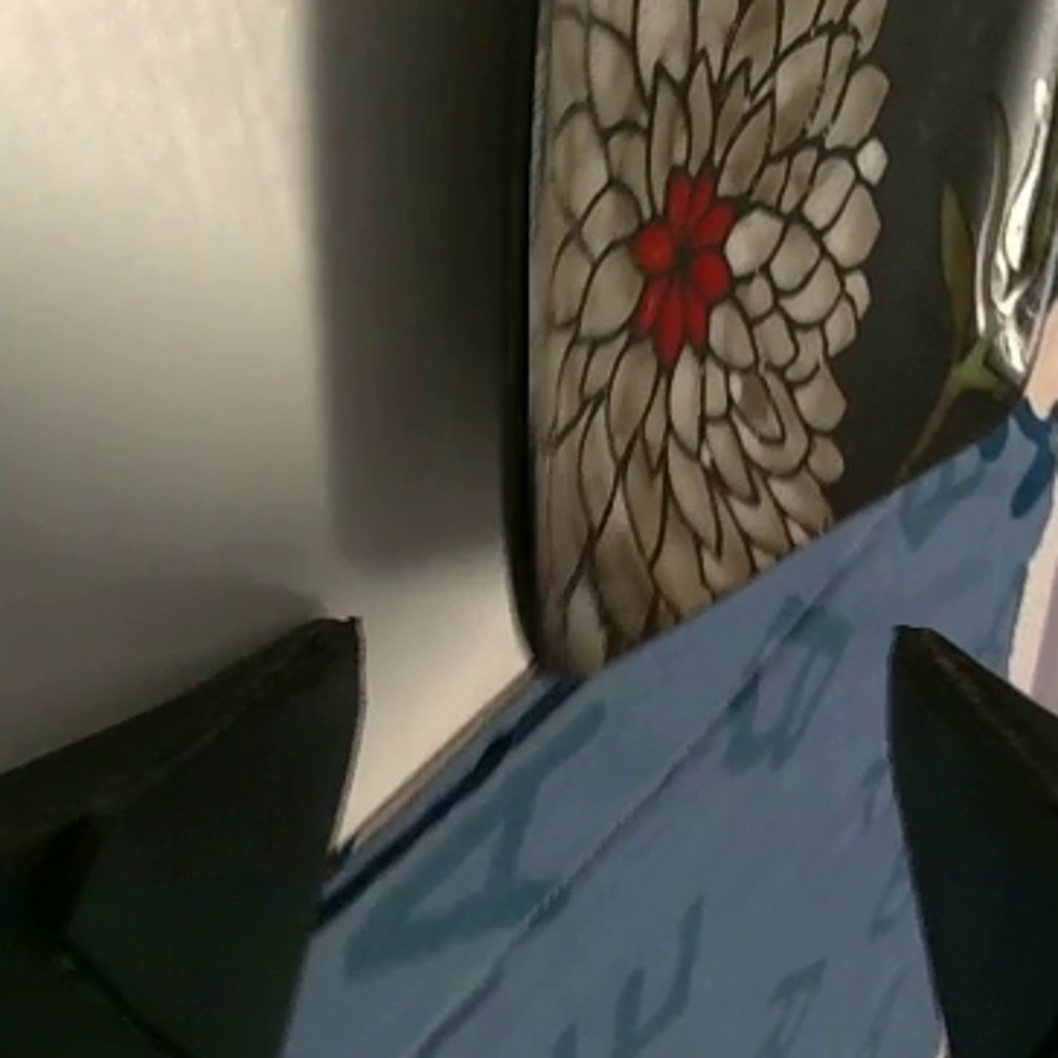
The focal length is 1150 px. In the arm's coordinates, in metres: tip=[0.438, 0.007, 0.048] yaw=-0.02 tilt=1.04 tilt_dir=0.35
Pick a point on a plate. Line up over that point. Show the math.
Plate: pixel (725, 248)
Where the gripper would land: (586, 635)
Error right in the image ≈ 0.058 m
Error up in the image ≈ 0.033 m
Image right, in the arm's axes = (cos(yaw), sin(yaw)) = (cos(-0.02), sin(-0.02)) = (1.000, -0.020)
Image up, in the arm's axes = (-sin(yaw), cos(yaw)) = (0.020, 1.000)
Move = error right * image right + error up * image up = 0.058 * (1.000, -0.020) + 0.033 * (0.020, 1.000) = (0.059, 0.032) m
Target = tip + move = (0.438, 0.007) + (0.059, 0.032) = (0.497, 0.039) m
Distance to move = sqrt(0.059^2 + 0.032^2) = 0.067 m
Already lined up (within 0.02 m)? 0.067 >= 0.02, so no
